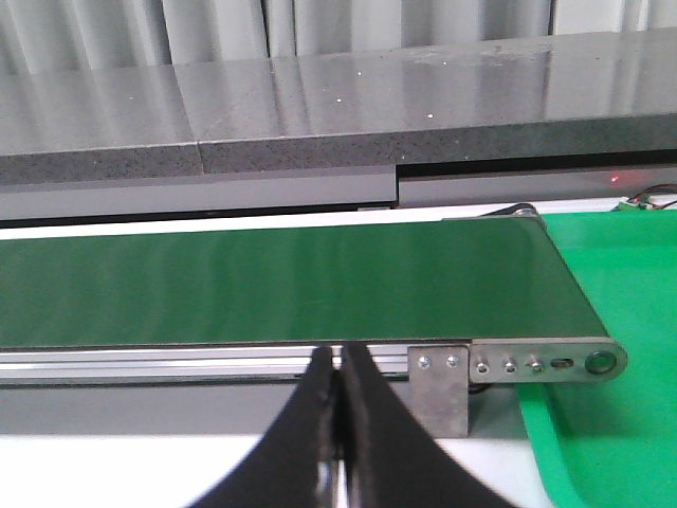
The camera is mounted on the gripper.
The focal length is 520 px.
> Shift needed to aim at the green tray seen at (x=603, y=438), excluding any forward motion?
Right: 153 mm; down: 142 mm.
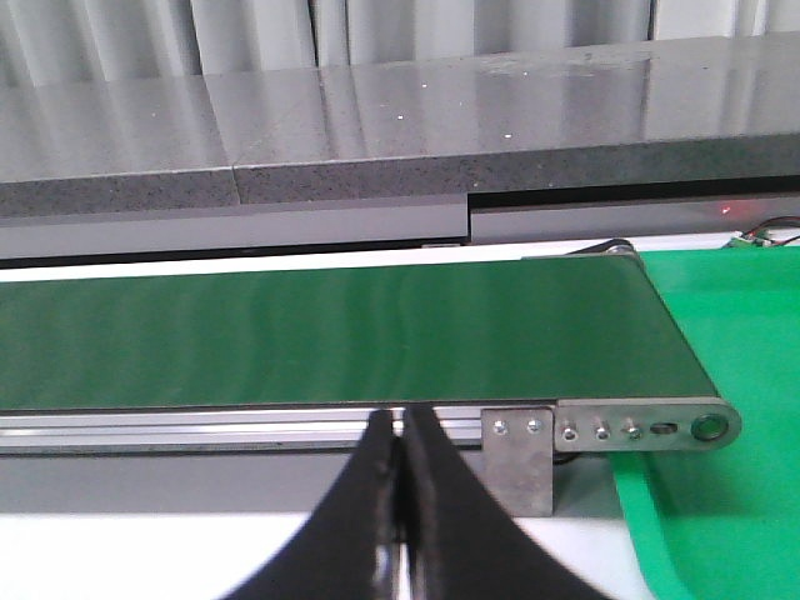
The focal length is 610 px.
> Shift needed to aim at the green tray seen at (x=713, y=518), excluding any forward motion?
Right: 153 mm; down: 142 mm.
